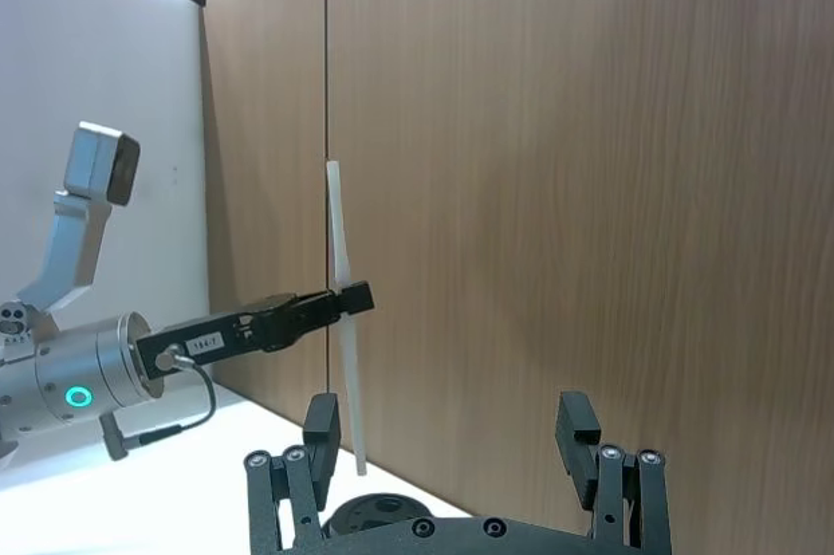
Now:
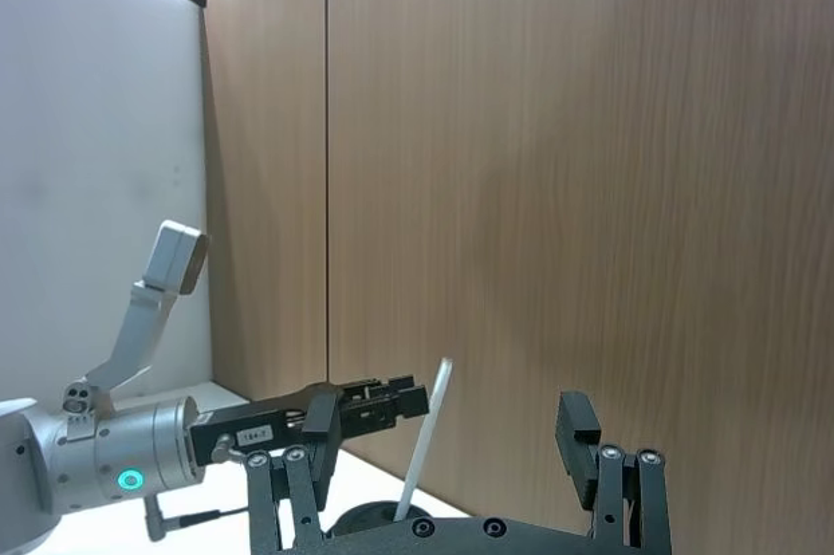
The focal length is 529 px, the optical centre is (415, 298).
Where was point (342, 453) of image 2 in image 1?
[342, 452]
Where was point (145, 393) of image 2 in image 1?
hidden
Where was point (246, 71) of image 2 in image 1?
[245, 71]
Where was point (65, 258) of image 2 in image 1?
hidden
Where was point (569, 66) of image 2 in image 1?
[569, 65]
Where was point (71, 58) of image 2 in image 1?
[70, 57]
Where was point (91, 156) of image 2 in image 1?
hidden
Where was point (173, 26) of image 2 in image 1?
[172, 24]
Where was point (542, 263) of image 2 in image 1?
[542, 262]
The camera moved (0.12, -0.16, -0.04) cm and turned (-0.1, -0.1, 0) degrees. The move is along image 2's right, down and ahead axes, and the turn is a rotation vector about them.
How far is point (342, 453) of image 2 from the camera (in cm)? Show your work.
In image 1: (342, 452)
Lens distortion: small
Corrected for the turn = (342, 452) rotated by (0.1, 0.1, 0) degrees = (343, 451)
Shift in y = 451 - 453 = -2 px, too small to triangulate
Estimated depth ≈ 69.5 cm
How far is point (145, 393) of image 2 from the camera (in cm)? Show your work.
In image 1: hidden, so can't triangulate
Estimated depth ≈ 88.5 cm
